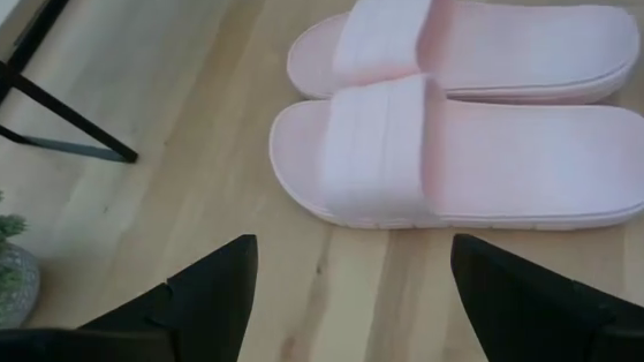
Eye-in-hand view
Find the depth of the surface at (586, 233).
225 mm
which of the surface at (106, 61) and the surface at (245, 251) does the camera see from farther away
the surface at (106, 61)
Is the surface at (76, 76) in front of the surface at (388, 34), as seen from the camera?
no
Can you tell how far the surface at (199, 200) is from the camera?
322 mm
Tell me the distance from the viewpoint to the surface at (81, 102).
429 mm
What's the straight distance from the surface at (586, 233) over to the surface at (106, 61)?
511 mm
